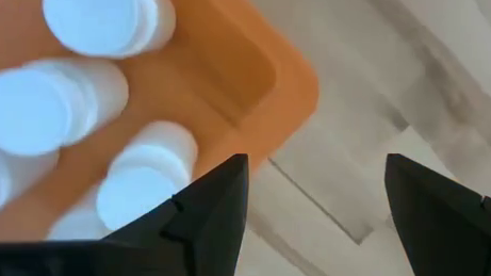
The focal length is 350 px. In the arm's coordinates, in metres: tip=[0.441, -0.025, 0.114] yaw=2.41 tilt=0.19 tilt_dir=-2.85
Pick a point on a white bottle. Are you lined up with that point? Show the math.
White bottle: at (108, 12)
Going straight down, the gripper lands at: (290, 106)
Error right in the picture ≈ -0.079 m
Error up in the picture ≈ 0.052 m
Picture right, in the arm's axes = (cos(yaw), sin(yaw)) = (cos(2.41), sin(2.41)) = (-0.744, 0.668)
Picture up, in the arm's axes = (-sin(yaw), cos(yaw)) = (-0.668, -0.744)
Move = error right · picture right + error up · picture up = -0.079 · (-0.744, 0.668) + 0.052 · (-0.668, -0.744) = (0.024, -0.091) m
Goal = tip + move = (0.441, -0.025) + (0.024, -0.091) = (0.465, -0.116) m
Length of the move = √(0.024² + (-0.091)²) = 0.094 m
Lined up (within 0.02 m)? 0.094 ≥ 0.02, so no
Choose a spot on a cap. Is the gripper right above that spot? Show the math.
Cap: at (28, 100)
Going straight down, the gripper lands at: (290, 106)
Error right in the picture ≈ -0.112 m
Error up in the picture ≈ 0.017 m
Picture right, in the arm's axes = (cos(yaw), sin(yaw)) = (cos(2.41), sin(2.41)) = (-0.744, 0.668)
Picture up, in the arm's axes = (-sin(yaw), cos(yaw)) = (-0.668, -0.744)
Move = error right · picture right + error up · picture up = -0.112 · (-0.744, 0.668) + 0.017 · (-0.668, -0.744) = (0.072, -0.087) m
Goal = tip + move = (0.441, -0.025) + (0.072, -0.087) = (0.513, -0.112) m
Length of the move = √(0.072² + (-0.087)²) = 0.113 m
Lined up (within 0.02 m)? 0.113 ≥ 0.02, so no
